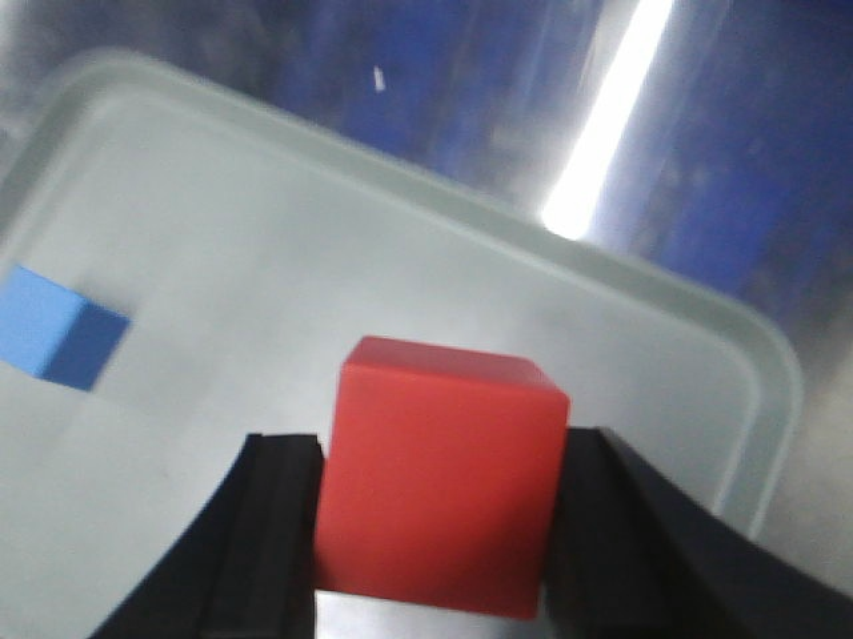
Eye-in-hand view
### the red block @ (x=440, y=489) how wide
3.2 centimetres

